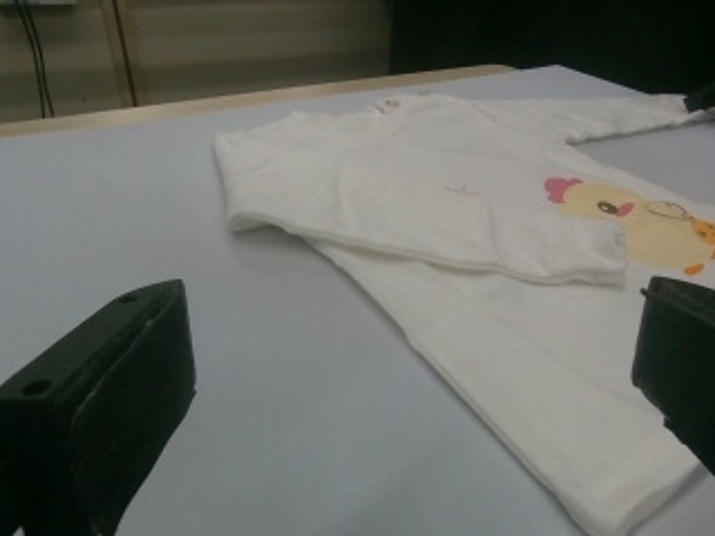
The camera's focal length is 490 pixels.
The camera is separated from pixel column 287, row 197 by 28.9cm.
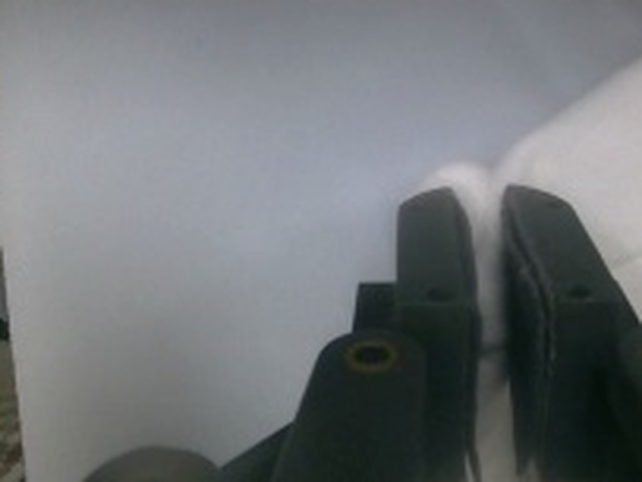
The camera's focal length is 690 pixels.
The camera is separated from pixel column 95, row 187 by 13.9cm.
